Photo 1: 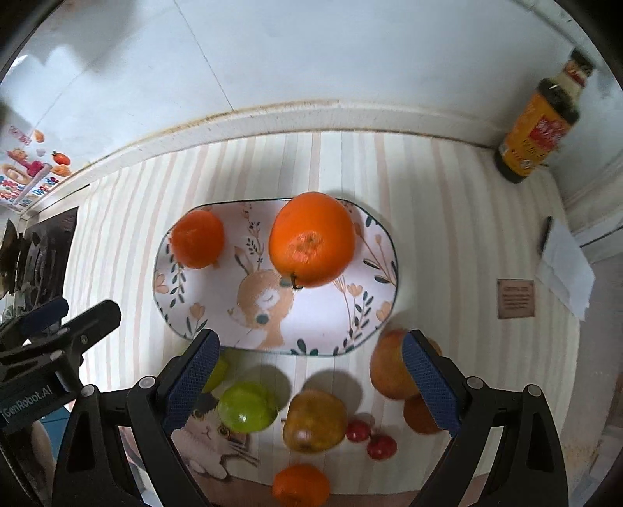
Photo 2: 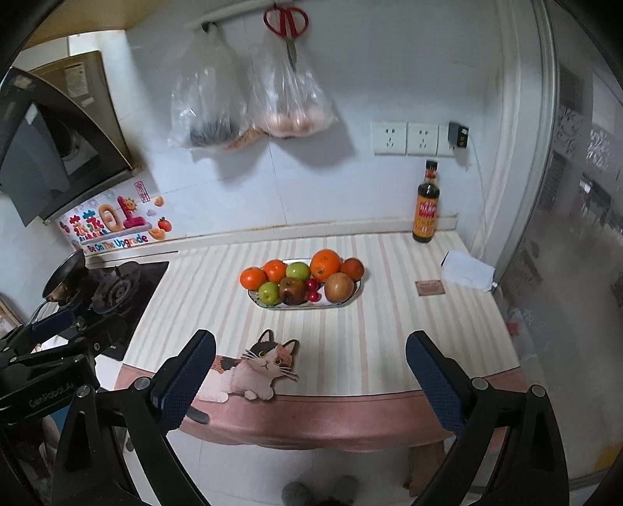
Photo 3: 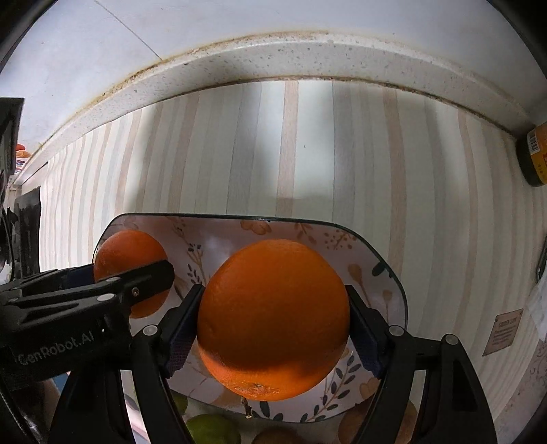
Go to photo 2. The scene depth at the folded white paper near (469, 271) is 53.7 centimetres.
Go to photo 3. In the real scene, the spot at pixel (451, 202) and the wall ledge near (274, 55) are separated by 18.3 centimetres, point to point.
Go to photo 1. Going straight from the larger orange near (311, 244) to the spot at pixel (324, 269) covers 2.3 centimetres.
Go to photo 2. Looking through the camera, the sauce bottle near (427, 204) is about 57.6 centimetres away.
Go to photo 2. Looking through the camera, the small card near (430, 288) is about 54.5 centimetres away.
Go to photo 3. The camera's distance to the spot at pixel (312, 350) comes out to 7.3 centimetres.
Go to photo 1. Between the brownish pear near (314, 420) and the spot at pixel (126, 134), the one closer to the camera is the brownish pear near (314, 420).
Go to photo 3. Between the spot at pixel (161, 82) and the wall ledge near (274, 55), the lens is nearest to the wall ledge near (274, 55).
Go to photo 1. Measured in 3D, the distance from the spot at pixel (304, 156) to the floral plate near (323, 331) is 21.8 centimetres.
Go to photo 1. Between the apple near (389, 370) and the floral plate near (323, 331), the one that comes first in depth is the apple.
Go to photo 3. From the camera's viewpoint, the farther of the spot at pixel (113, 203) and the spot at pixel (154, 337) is the spot at pixel (113, 203).
